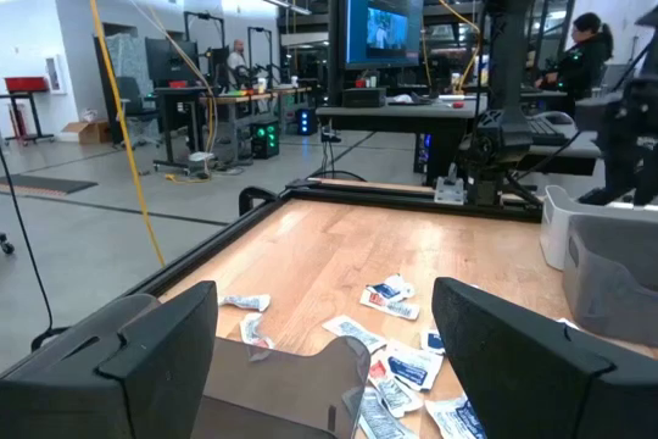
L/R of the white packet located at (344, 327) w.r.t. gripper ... right
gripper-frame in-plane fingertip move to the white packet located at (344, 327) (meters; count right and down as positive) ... 0.047, 0.178
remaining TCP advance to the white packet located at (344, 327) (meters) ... 0.241
